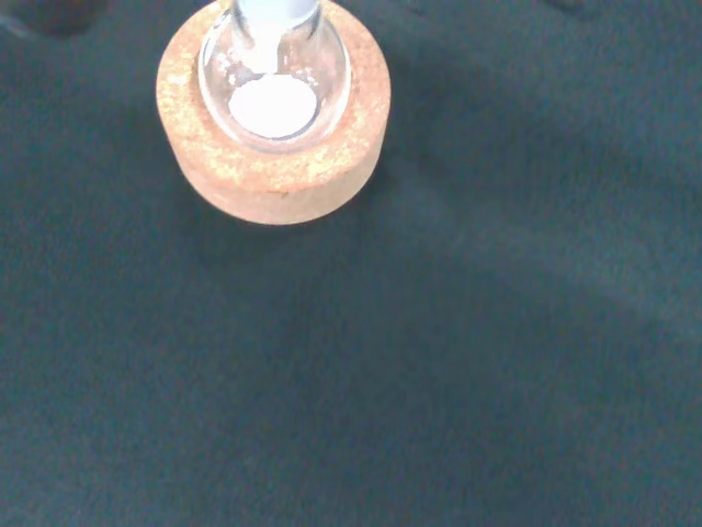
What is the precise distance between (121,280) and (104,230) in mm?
20

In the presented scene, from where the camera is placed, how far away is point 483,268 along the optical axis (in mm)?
240

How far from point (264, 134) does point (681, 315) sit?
0.523 feet

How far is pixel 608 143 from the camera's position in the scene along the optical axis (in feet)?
0.852

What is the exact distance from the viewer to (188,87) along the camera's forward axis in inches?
8.64

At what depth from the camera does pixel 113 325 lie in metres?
0.224

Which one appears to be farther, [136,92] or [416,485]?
[136,92]

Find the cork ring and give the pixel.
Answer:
[275,110]

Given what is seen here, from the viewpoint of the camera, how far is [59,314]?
0.735ft

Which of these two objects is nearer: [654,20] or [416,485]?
[416,485]

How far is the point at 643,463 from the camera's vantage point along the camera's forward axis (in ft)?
0.734

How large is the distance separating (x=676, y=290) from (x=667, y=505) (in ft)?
0.244

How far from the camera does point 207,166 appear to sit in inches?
8.42

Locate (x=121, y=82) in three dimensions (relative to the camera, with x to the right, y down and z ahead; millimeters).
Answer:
(-87, -68, 252)

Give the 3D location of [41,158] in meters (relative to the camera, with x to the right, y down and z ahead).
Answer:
(-0.111, -0.038, 0.240)

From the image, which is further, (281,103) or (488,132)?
(488,132)

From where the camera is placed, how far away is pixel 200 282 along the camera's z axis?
231mm

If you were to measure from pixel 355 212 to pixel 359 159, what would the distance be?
2.9cm
